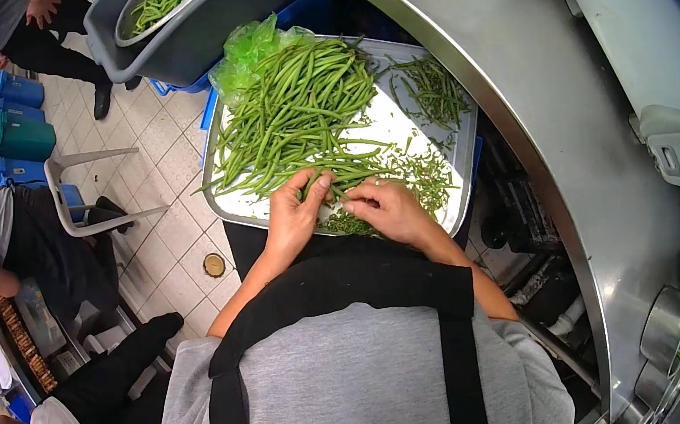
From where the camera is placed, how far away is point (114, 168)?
104.6 centimetres

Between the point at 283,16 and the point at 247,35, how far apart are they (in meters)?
0.113

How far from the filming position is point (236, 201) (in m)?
0.458

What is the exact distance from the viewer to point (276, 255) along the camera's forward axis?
0.318 metres

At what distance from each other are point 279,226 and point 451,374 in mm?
243

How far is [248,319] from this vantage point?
0.747 ft

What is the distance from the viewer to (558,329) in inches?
25.02

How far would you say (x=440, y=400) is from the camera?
0.507 ft

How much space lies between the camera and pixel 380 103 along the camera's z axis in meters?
0.440

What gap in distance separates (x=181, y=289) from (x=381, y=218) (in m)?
1.129

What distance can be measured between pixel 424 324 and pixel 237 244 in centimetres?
46.0

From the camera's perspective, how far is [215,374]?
0.626ft

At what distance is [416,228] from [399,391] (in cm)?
20.0

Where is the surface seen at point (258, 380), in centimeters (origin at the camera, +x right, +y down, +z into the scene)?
(-6.6, 13.5, 18.4)

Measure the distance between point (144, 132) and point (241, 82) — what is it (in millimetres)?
992

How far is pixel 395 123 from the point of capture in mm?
440

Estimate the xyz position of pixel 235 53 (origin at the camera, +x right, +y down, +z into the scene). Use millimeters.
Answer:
(-183, -293, 409)

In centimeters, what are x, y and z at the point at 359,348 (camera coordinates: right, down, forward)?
(1.6, 10.5, 19.1)
